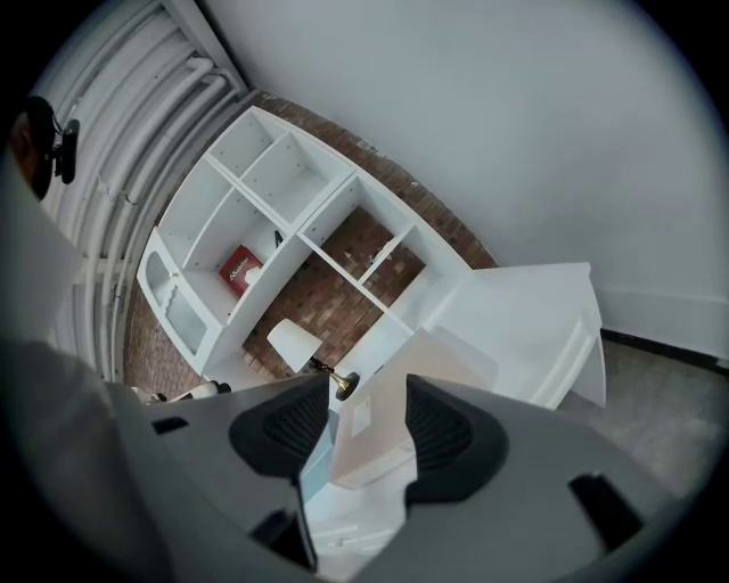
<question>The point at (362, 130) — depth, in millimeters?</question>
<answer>713 mm.</answer>
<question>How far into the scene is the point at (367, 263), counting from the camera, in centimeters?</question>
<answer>82.0 cm.</answer>
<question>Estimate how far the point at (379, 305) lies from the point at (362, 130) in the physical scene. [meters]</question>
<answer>0.908 m.</answer>
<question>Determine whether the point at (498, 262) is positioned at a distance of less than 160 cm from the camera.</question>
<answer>Yes.</answer>
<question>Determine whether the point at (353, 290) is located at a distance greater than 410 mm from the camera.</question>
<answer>Yes.</answer>
